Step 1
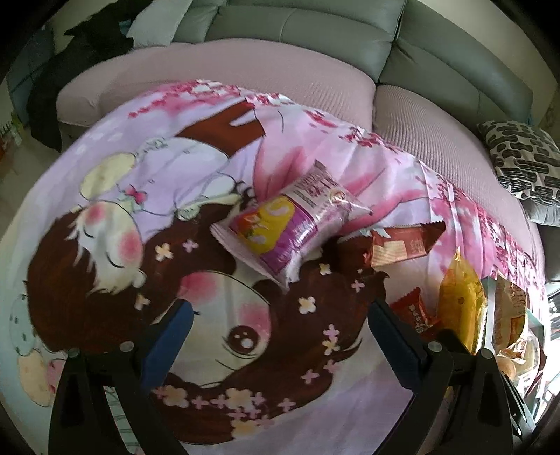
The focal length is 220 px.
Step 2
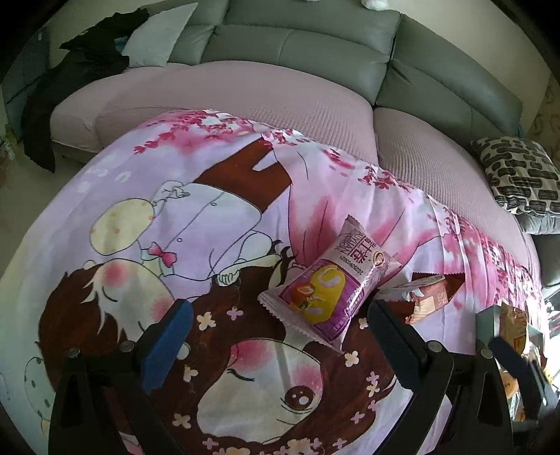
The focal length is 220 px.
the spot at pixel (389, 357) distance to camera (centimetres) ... 8.0
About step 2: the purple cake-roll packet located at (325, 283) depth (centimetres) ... 13.2
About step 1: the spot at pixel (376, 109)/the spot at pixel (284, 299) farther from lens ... spot at pixel (376, 109)
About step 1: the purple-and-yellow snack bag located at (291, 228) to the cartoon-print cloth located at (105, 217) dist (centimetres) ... 15.4
